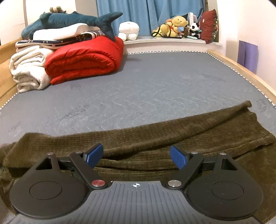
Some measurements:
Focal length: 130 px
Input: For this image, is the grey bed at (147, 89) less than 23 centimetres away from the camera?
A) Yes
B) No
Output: B
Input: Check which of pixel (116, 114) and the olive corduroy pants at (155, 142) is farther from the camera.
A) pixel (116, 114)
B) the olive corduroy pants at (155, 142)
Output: A
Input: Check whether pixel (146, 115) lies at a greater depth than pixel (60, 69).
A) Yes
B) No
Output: B
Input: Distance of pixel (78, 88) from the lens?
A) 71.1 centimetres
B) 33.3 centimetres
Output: A
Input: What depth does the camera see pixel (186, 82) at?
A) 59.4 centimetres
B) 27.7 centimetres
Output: A
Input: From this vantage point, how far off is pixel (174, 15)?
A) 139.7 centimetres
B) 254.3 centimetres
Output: A
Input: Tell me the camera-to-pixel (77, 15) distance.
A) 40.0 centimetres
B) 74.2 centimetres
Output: B
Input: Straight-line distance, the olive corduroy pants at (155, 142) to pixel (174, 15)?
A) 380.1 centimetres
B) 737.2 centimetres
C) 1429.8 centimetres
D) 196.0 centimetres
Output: D
